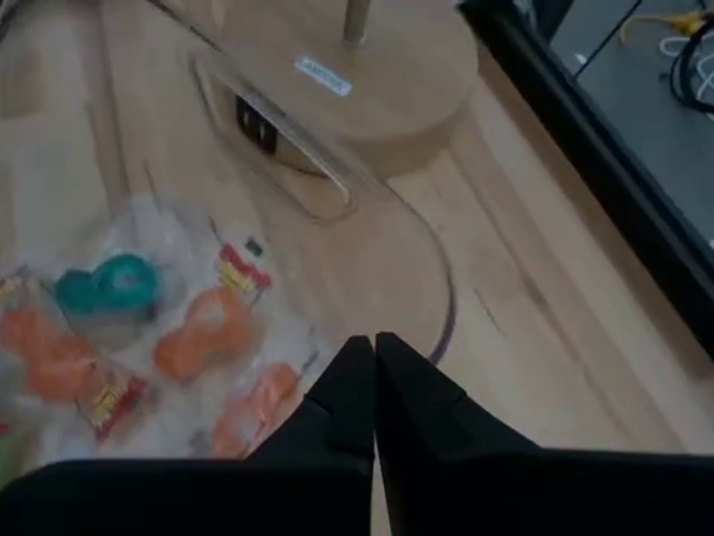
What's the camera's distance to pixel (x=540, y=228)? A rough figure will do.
27 cm.

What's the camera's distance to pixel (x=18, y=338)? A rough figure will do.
20 cm.

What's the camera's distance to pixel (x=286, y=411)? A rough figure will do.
20 cm.

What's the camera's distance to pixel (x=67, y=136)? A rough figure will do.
25 cm.

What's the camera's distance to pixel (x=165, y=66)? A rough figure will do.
28 cm.

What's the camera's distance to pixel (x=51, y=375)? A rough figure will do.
19 cm.

